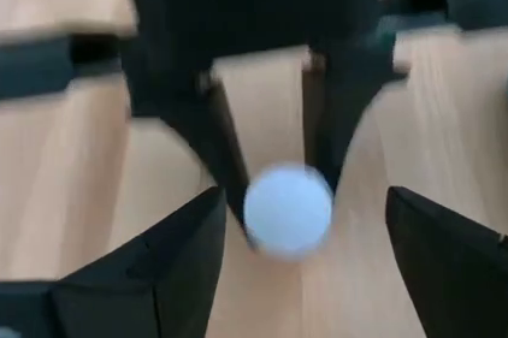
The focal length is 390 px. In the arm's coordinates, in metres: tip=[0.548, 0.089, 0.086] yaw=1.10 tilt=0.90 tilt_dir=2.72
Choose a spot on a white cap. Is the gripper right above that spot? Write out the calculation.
White cap: at (288, 199)
Where the gripper would land: (304, 207)
Error right in the image ≈ -0.004 m
Error up in the image ≈ 0.002 m
Image right, in the arm's axes = (cos(yaw), sin(yaw)) = (cos(1.10), sin(1.10)) = (0.454, 0.891)
Image up, in the arm's axes = (-sin(yaw), cos(yaw)) = (-0.891, 0.454)
Move = error right × image right + error up × image up = -0.004 × (0.454, 0.891) + 0.002 × (-0.891, 0.454) = (-0.004, -0.003) m
Target = tip + move = (0.548, 0.089) + (-0.004, -0.003) = (0.544, 0.086) m
Distance to move = √((-0.004)² + (-0.003)²) = 0.005 m
Lined up (within 0.02 m)? 0.005 < 0.02, so yes
